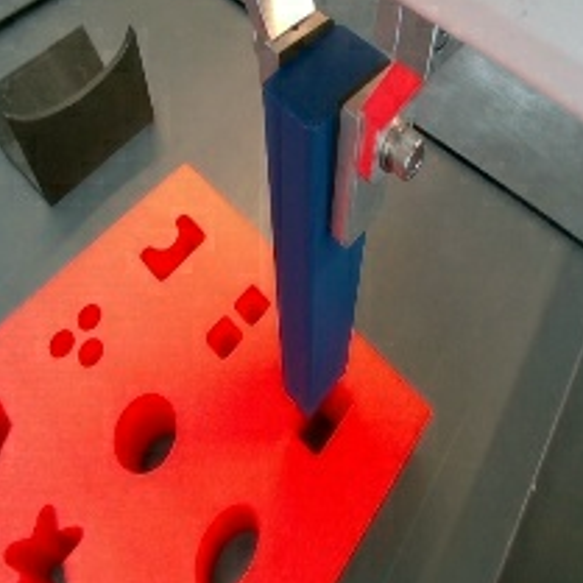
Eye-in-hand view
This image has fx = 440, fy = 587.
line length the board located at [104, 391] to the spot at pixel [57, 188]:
0.194 m
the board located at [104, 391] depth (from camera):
0.262 m
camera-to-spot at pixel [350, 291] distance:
0.177 m
